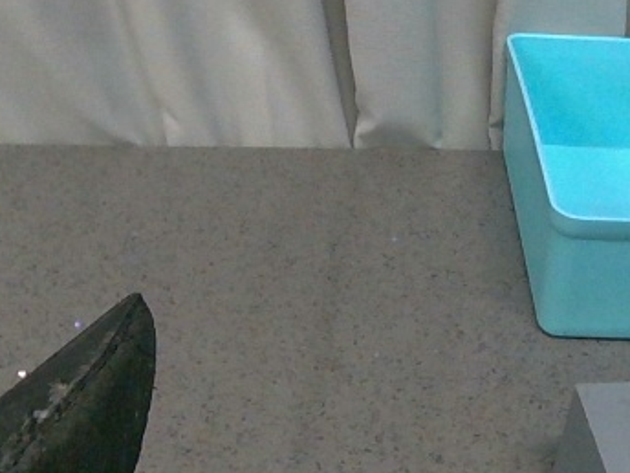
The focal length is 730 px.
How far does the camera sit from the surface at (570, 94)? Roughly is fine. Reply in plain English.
The surface at (570, 94) sits 59 centimetres from the camera.

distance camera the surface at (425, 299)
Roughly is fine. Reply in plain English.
The z-distance from the camera to the surface at (425, 299) is 48 centimetres.

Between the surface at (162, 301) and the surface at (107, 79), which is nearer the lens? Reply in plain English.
Between the surface at (107, 79) and the surface at (162, 301), the lens is nearest to the surface at (162, 301).

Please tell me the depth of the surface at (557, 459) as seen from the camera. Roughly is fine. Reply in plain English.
The depth of the surface at (557, 459) is 35 centimetres.

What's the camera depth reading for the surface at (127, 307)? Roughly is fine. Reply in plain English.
The surface at (127, 307) appears at a camera distance of 10 centimetres.

